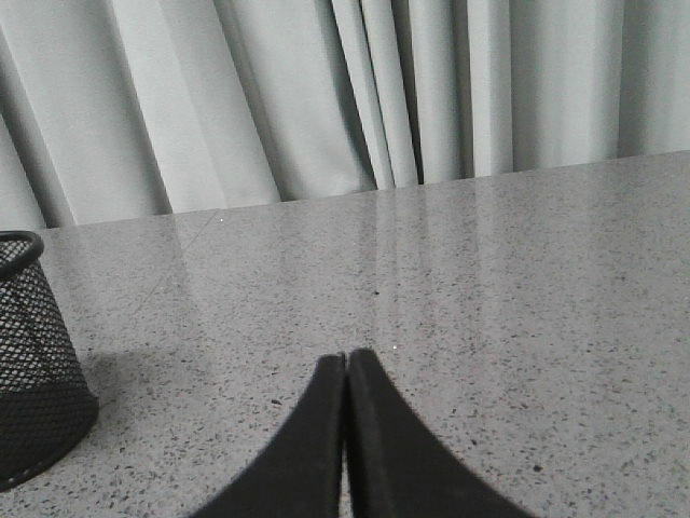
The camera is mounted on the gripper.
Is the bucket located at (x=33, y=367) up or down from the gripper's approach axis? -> down
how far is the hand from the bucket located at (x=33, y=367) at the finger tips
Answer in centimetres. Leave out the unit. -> 19.3
